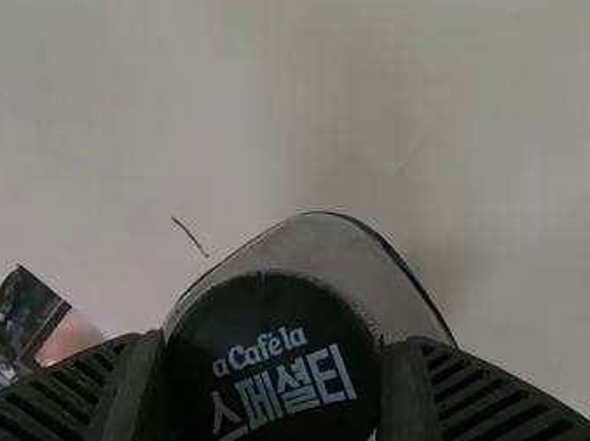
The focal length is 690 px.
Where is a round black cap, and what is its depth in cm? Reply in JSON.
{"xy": [273, 358], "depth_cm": 11.1}
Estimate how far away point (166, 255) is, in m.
0.285
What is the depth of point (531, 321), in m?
0.275
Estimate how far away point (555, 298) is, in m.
0.274
